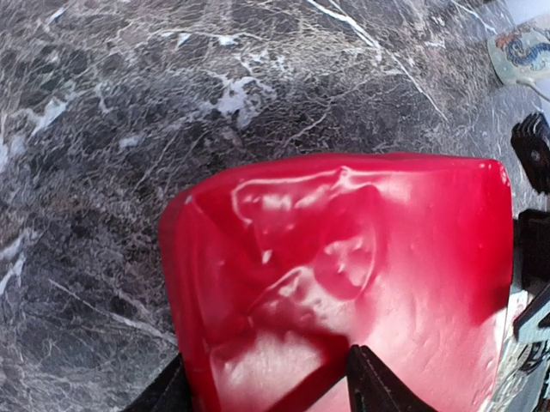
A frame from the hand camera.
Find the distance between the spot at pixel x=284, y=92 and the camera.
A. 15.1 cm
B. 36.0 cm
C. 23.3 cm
A. 15.1 cm
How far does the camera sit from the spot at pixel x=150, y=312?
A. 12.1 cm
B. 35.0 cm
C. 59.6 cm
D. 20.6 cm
A. 12.1 cm
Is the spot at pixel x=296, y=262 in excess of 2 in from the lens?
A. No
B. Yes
B. Yes
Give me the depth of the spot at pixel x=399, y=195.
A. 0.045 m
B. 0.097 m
B. 0.097 m
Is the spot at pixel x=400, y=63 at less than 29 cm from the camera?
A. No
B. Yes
B. Yes
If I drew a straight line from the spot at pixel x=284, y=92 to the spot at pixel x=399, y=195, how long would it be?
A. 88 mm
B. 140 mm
A. 88 mm
